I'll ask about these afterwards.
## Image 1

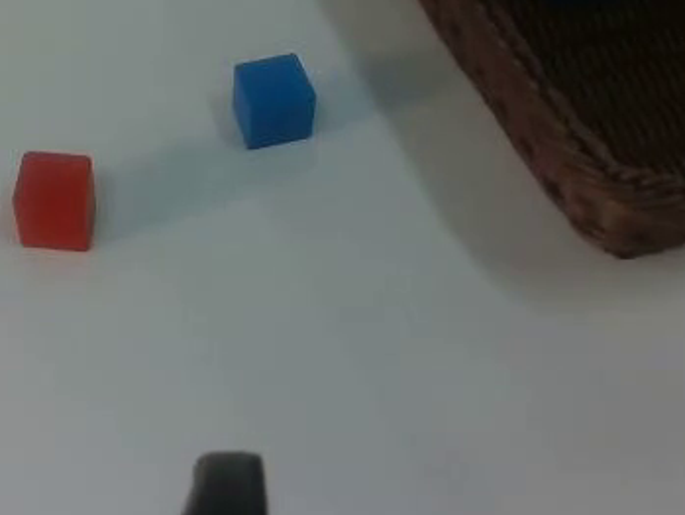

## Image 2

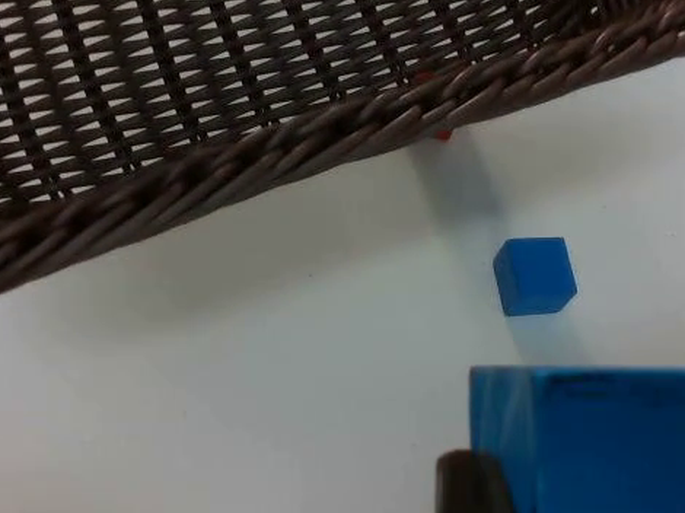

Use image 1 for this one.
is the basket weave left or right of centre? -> right
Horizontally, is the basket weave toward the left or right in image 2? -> right
